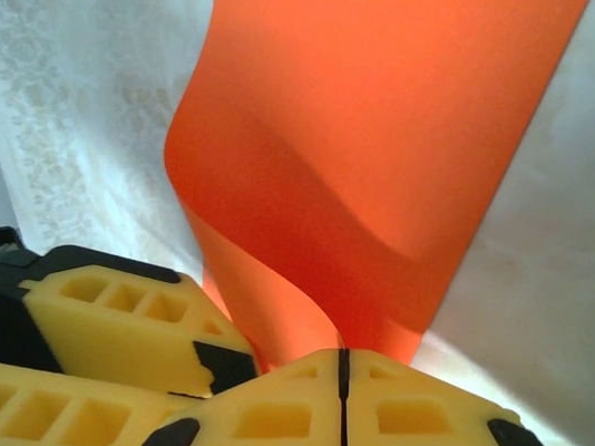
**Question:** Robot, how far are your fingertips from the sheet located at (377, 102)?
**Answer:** 5.8 centimetres

